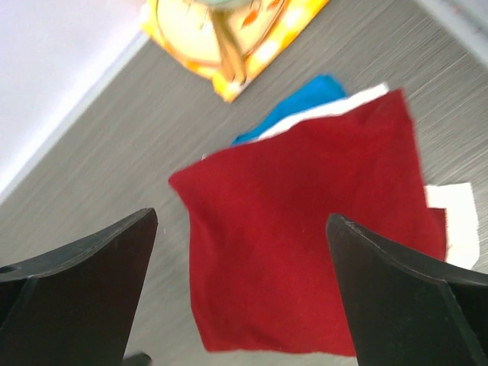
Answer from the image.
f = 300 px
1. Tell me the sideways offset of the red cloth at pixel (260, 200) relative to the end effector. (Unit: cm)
right 1.7 centimetres
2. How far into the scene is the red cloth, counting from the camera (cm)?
~28.8 centimetres
